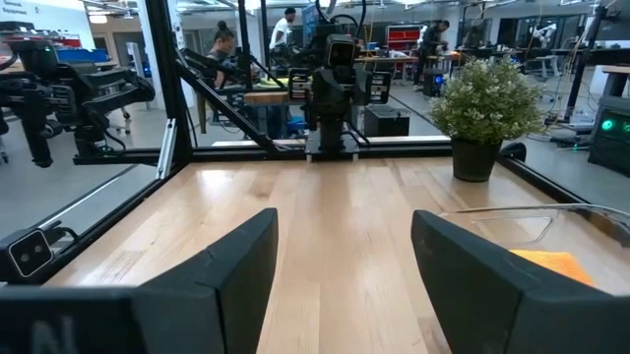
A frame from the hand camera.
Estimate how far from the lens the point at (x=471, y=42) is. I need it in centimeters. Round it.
It's roughly 416 centimeters from the lens.
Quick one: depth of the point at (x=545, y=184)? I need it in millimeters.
I'd say 551 millimeters.
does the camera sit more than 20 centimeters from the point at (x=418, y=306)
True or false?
True
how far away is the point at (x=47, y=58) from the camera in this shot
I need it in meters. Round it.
0.67 meters, roughly.
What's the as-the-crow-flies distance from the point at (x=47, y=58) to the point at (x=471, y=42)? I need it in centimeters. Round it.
My estimate is 462 centimeters.
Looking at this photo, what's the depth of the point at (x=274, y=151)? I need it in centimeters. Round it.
Looks like 77 centimeters.
